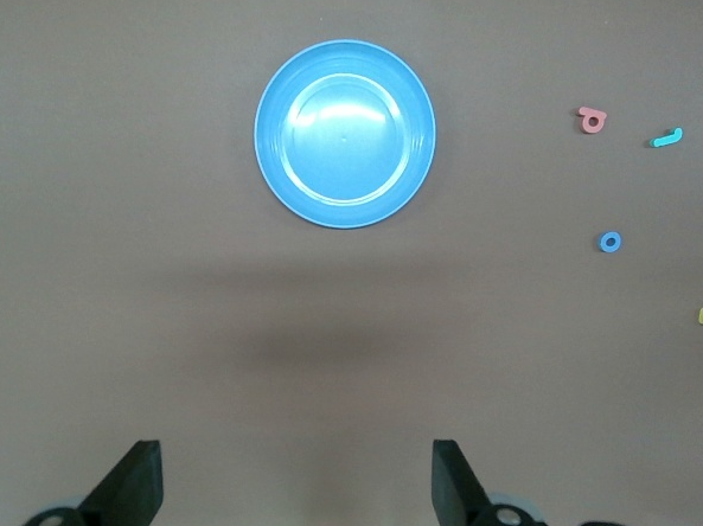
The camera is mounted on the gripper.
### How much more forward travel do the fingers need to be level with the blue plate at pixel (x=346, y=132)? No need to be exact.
about 0.37 m

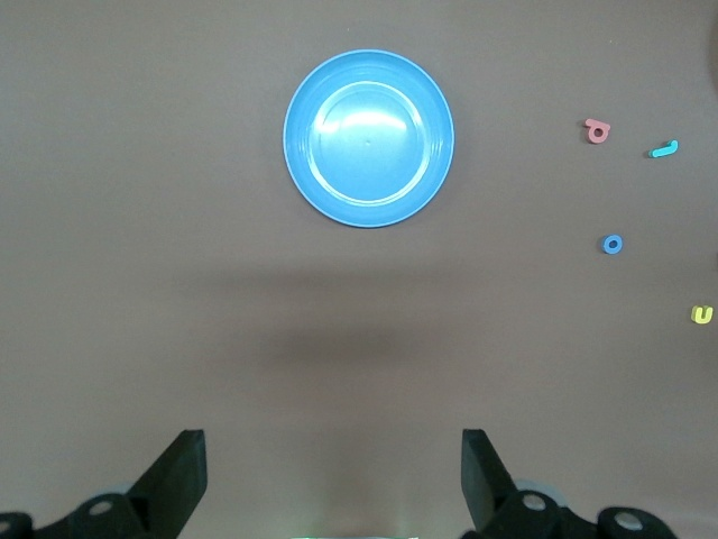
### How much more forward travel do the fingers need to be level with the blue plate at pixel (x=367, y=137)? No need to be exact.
about 0.37 m

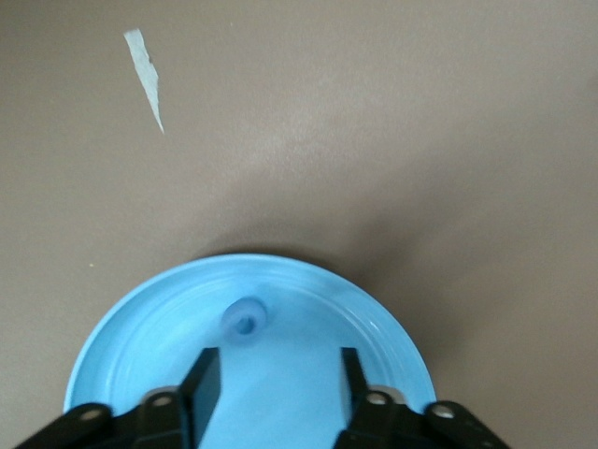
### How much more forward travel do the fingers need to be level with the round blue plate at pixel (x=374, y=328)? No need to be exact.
about 0.03 m

